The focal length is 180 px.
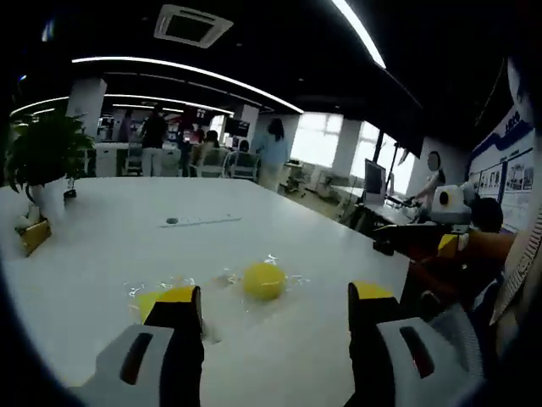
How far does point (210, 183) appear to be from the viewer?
3.339 ft

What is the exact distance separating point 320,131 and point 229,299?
5.74 meters

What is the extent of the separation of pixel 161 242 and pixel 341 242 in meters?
0.60

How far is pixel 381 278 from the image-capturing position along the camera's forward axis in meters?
0.43

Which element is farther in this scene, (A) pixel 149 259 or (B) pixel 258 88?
(B) pixel 258 88

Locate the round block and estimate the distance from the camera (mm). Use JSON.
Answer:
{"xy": [264, 280], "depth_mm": 307}

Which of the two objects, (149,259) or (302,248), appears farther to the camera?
(302,248)

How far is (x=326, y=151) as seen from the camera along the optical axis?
5130mm

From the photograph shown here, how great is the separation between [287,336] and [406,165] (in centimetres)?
484.1

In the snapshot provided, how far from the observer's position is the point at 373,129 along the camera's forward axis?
163.15 inches

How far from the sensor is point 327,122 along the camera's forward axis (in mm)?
5070

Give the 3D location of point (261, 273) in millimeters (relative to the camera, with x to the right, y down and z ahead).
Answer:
(-25, 132, 322)

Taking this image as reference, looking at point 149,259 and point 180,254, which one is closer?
point 149,259

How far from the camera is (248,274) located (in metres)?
0.31

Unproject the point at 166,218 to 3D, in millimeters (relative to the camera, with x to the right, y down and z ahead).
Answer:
(-341, 47, 492)

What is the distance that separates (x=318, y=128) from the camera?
529.2cm

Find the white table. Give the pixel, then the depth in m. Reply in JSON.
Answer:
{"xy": [127, 229], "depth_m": 0.365}

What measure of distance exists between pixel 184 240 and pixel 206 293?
0.19 m

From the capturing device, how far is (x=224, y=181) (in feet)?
3.75

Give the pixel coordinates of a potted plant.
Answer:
(47,157)

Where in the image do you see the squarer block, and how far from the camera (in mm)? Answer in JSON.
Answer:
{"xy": [148, 298], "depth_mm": 183}
